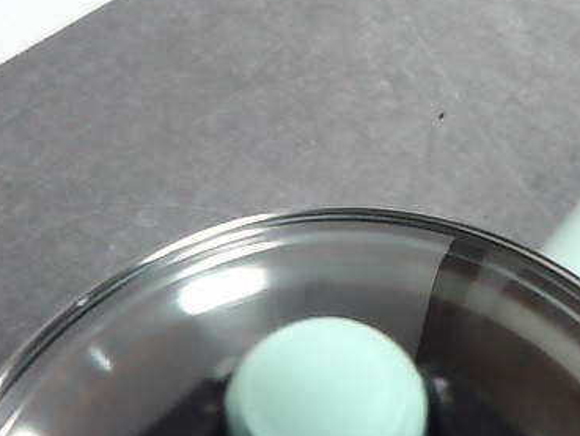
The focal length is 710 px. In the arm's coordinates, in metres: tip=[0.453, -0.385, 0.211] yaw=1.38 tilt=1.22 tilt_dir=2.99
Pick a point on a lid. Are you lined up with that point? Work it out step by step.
Lid: pixel (131, 359)
Going straight down, the gripper lands at: (335, 387)
Error right in the picture ≈ -0.051 m
Error up in the picture ≈ 0.031 m
Picture right, in the arm's axes = (cos(yaw), sin(yaw)) = (cos(1.38), sin(1.38)) = (0.190, 0.982)
Picture up, in the arm's axes = (-sin(yaw), cos(yaw)) = (-0.982, 0.190)
Move = error right × picture right + error up × picture up = -0.051 × (0.190, 0.982) + 0.031 × (-0.982, 0.190) = (-0.040, -0.044) m
Target = tip + move = (0.453, -0.385) + (-0.040, -0.044) = (0.413, -0.429) m
Length of the move = √((-0.040)² + (-0.044)²) = 0.059 m
Lined up (within 0.02 m)? 0.059 ≥ 0.02, so no
